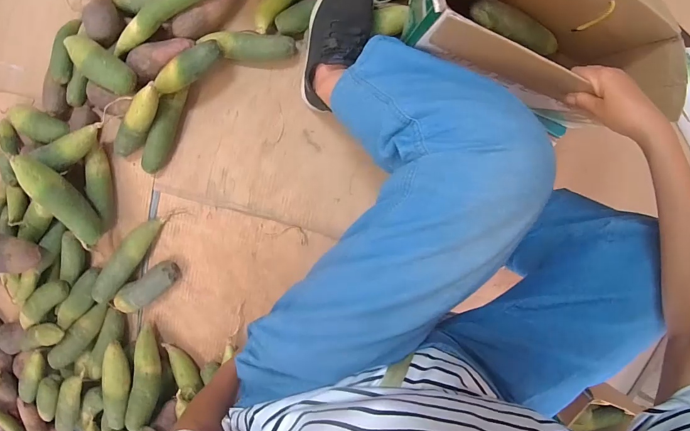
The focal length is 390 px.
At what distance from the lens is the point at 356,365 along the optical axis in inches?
13.57

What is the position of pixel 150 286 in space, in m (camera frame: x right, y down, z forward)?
(-0.372, 0.139, 0.668)

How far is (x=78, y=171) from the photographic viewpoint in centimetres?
62.4

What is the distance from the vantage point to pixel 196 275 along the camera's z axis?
2.366ft

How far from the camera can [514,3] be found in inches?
18.30

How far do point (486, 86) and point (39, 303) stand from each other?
89.1 centimetres

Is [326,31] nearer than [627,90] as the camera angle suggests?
No

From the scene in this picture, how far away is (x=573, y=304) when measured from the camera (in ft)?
1.197

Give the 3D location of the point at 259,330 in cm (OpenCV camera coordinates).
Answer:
(-9.3, 12.6, 40.3)

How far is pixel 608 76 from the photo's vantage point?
1.043 ft

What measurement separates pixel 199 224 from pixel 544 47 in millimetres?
681

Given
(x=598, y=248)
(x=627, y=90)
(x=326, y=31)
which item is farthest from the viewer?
(x=326, y=31)

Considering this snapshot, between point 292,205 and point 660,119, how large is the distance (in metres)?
0.595

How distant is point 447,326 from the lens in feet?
1.596

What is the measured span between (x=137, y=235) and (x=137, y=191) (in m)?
0.088

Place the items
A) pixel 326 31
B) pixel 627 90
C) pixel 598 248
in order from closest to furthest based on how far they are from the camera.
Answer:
1. pixel 627 90
2. pixel 598 248
3. pixel 326 31

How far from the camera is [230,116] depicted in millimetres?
679

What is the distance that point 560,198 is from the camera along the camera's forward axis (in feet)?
1.783

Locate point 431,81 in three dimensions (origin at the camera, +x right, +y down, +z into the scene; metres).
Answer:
(0.079, -0.121, 0.331)

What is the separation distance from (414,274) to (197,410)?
1.062ft

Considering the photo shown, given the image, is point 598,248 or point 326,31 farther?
point 326,31

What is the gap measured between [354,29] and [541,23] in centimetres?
29.8
